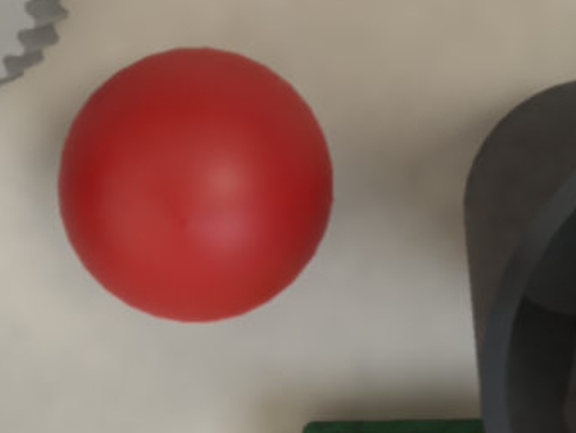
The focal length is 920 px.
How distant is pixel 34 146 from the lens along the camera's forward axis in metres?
0.182

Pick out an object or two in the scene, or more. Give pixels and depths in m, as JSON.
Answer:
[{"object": "ball", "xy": [196, 184], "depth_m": 0.135}]

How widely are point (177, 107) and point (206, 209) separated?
0.016 meters

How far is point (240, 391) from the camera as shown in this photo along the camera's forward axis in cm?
19.6

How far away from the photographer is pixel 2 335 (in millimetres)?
193

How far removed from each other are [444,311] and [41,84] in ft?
0.305

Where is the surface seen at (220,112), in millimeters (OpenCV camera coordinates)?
(-10, -16, 138)

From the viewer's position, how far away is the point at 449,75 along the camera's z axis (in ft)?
0.580

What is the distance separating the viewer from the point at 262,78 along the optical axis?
14.7 centimetres

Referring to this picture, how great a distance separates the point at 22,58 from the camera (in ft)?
0.540

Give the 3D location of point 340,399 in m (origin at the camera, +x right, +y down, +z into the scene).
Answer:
(0.011, 0.039, 0.196)

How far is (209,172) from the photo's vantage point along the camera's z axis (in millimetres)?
136

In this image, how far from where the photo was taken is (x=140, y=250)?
0.456 feet
